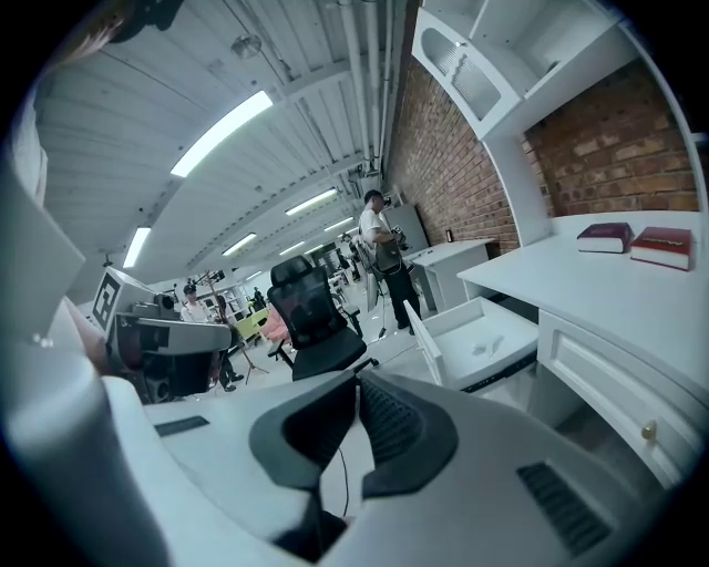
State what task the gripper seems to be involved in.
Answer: It seems to be working at a white desk with a drawer pulled out, perhaps opening or closing the drawer or handling things in it, though the exact task isn't clear.
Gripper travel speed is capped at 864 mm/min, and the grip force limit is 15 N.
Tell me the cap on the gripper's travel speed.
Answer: 864 mm/min
How far does the camera sit from the open drawer at pixel <485, 346> in meters?
Answer: 0.44 meters.
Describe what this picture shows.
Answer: A fisheye view over a gripper shows a large room with a white desk and open drawer, two books, a black office chair, a brick wall, bright ceiling lights and several people in the background.
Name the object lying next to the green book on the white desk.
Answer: There is no green book on the desk; the two books there have dark red or maroon covers.
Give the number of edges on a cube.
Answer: 12 edges
